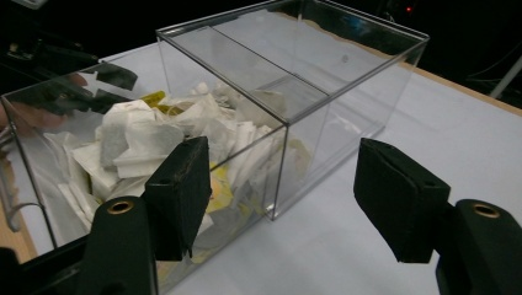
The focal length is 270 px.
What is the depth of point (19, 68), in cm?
22.1
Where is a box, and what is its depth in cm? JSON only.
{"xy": [219, 91], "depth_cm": 21.7}
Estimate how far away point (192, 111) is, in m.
0.224
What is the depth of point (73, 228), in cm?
16.8
